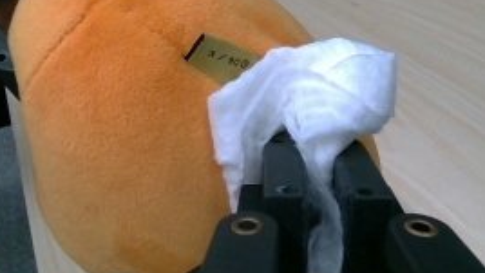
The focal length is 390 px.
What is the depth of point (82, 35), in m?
0.12
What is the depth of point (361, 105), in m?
0.09
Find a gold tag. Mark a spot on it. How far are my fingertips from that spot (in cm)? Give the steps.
Where the fingertips would meet: pixel (302, 156), depth ≈ 11.2 cm
Gold tag: pixel (221, 58), depth ≈ 10.8 cm
Forward = object depth − fingertip depth = 10.8 − 11.2 = -0.4 cm
Right of the fingertips ≈ -2.2 cm
Down from the fingertips ≈ -2.7 cm
Total distance = √(forward² + right² + down²) = √((-0.4)² + (-2.2)² + (-2.7)²) = 3.5 cm
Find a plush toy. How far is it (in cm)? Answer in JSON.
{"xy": [114, 125], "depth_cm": 11.9}
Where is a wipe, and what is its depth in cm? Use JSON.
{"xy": [313, 98], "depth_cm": 9.2}
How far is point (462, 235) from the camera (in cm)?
21.6
